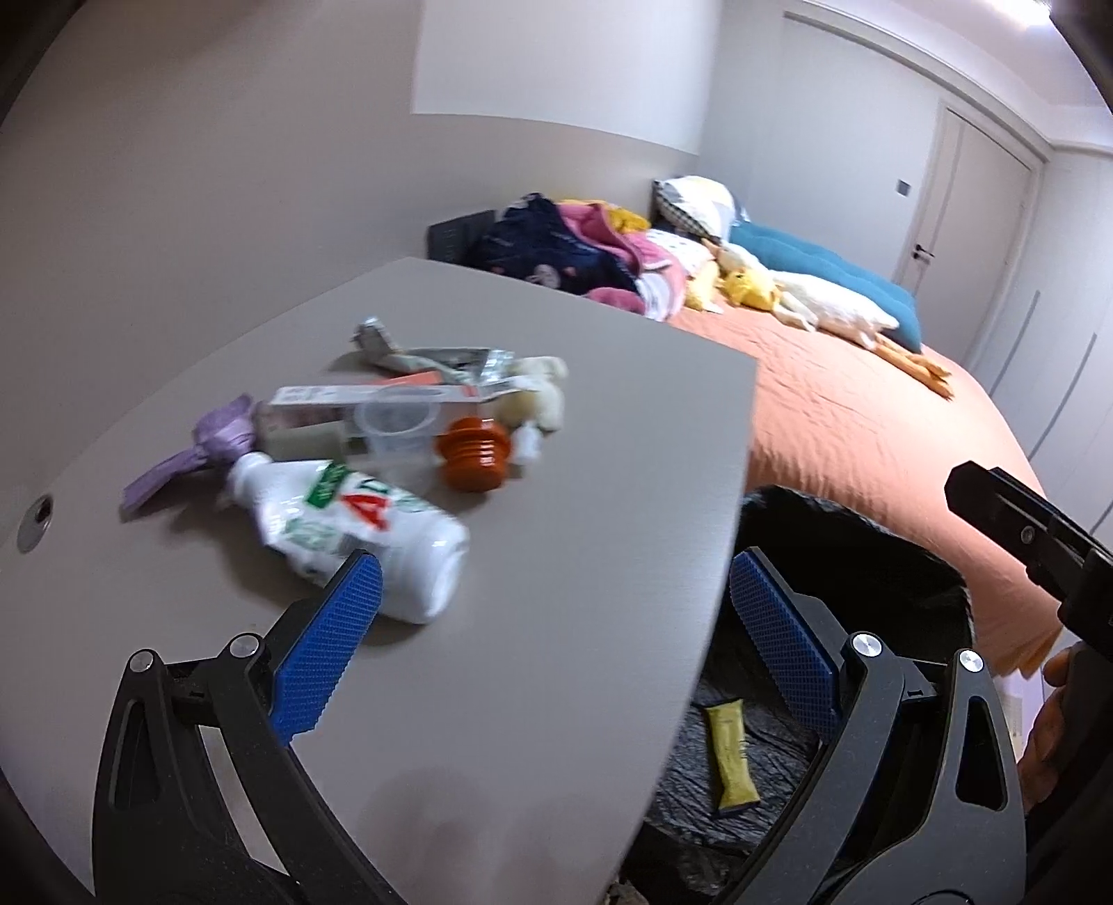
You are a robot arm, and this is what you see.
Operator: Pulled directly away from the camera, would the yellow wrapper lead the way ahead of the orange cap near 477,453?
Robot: Yes.
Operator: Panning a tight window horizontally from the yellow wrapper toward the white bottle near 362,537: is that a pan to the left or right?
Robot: Left.
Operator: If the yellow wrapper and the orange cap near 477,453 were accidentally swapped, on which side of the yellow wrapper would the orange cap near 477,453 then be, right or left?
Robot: Right.
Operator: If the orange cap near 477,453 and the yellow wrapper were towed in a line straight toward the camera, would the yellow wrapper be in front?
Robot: No.
